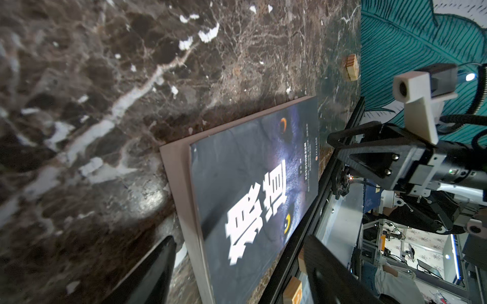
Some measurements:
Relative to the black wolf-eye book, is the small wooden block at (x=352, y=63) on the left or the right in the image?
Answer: right
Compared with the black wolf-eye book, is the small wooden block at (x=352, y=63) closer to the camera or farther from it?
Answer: farther
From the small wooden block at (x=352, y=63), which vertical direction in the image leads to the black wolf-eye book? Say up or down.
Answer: down
